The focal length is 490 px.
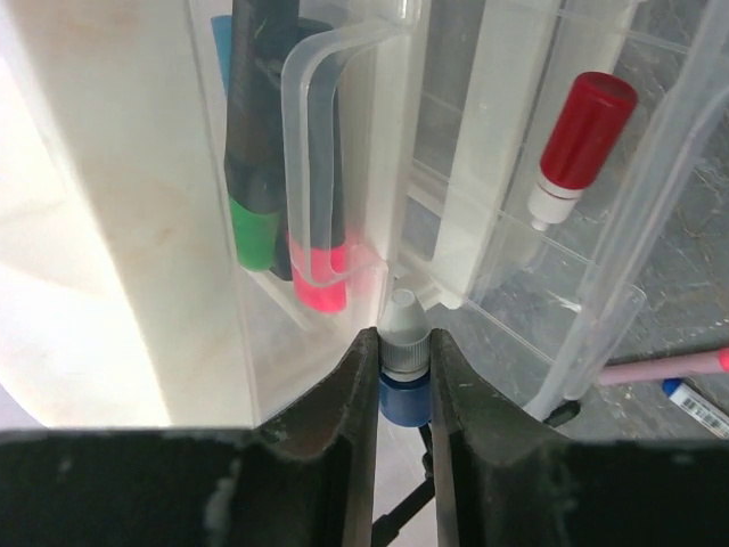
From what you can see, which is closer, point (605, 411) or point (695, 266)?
point (695, 266)

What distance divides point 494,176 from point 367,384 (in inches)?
5.49

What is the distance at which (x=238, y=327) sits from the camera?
6.03 inches

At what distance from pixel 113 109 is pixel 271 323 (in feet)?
0.377

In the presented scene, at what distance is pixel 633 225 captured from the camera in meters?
0.145

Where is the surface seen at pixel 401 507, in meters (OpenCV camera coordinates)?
(0.028, 0.174, 0.364)

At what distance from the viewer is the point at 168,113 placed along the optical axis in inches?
3.96

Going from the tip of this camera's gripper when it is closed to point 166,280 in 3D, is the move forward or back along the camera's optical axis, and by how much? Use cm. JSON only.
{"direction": "back", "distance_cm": 2.4}

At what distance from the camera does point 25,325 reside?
21.2 cm

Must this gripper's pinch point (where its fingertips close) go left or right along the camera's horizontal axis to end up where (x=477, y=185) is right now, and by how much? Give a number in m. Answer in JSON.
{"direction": "right", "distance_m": 0.039}

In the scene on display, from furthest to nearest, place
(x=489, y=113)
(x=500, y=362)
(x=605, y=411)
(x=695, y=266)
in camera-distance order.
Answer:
(x=500, y=362) > (x=605, y=411) > (x=695, y=266) > (x=489, y=113)

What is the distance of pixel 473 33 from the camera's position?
200 mm

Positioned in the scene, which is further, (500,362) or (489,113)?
(500,362)

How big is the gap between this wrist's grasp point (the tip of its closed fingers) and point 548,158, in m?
0.078

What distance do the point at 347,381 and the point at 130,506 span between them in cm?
6.8

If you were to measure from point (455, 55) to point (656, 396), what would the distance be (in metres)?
0.221

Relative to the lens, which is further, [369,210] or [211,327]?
[369,210]

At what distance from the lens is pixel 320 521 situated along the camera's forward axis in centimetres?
5.6

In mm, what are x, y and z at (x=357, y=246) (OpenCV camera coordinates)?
(-2, -10, 188)

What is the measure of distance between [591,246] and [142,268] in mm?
234

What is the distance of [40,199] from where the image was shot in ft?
0.502

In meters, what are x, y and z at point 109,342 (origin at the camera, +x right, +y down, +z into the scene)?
(-0.078, 0.021, 0.159)

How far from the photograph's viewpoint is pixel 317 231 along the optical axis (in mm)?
172

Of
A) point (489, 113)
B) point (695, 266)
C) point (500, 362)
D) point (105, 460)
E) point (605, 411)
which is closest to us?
point (105, 460)

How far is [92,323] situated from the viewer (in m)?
0.158

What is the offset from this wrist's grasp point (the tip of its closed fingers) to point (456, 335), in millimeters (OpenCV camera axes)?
(64, 32, 254)

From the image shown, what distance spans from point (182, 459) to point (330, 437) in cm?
4.0
